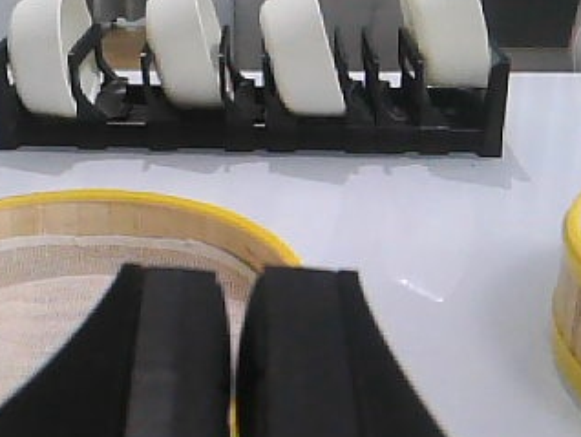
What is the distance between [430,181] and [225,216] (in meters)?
0.25

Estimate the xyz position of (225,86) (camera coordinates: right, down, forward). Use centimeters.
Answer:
(-5.2, -10.5, 70.6)

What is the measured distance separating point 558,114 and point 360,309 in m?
0.75

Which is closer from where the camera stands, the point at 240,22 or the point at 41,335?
the point at 41,335

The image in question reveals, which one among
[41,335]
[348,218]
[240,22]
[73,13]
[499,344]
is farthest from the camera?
[240,22]

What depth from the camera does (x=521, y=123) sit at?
78.9 centimetres

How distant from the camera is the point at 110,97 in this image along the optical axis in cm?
74.8

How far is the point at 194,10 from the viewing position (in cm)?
68.8

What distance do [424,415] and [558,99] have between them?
2.660ft

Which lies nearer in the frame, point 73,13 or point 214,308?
point 214,308

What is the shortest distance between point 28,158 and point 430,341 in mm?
368

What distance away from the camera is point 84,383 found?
8.9 centimetres

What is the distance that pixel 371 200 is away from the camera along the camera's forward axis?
639 mm

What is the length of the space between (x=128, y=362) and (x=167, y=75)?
0.63m

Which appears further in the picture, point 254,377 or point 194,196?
point 194,196

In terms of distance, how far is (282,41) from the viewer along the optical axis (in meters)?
0.68

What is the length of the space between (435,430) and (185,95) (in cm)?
63.9

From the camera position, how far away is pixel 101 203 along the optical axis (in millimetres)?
485

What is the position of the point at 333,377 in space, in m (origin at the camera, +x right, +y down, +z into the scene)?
(0.004, 0.016, 0.094)

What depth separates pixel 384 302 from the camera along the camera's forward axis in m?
0.52

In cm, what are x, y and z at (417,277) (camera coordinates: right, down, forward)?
(7.5, 3.4, 54.2)

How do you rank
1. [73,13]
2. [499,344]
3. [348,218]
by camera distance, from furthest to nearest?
[73,13], [348,218], [499,344]

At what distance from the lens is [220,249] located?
470 millimetres
